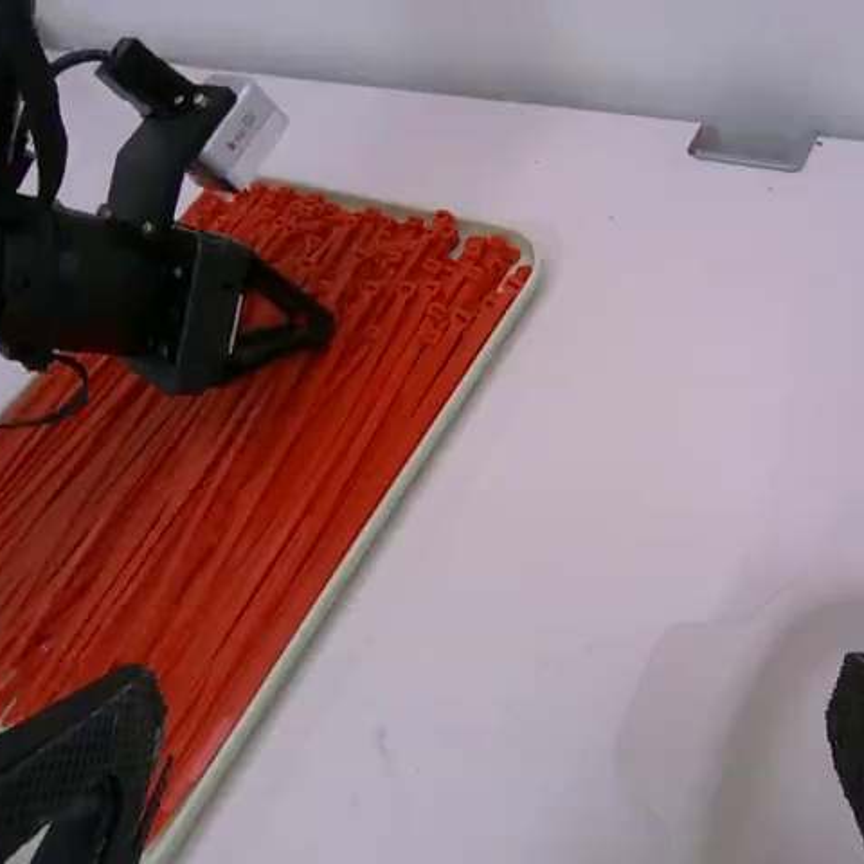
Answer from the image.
How far forward of the tool tip is the bracket at (753, 148), along the tool axis in centimeters? Format: JSON
=> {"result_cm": 36.4}
Move the end effector until it points at the bracket at (753, 148) — how far in each direction, sideways and vertical in centimeters? Format: JSON Use signs: + is left and down.
=> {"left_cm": -14.6, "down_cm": -4.8}
